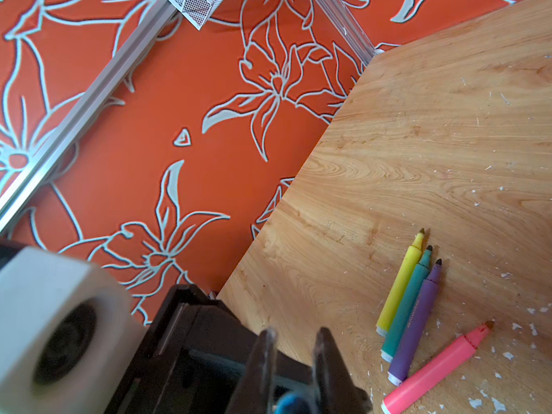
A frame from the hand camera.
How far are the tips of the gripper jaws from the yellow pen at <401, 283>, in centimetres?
24.9cm.
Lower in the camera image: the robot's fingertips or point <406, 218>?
The robot's fingertips.
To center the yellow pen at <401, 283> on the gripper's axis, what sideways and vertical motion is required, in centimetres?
12.1cm to the right and 14.2cm down.
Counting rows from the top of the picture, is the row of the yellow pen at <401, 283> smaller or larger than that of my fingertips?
Smaller.
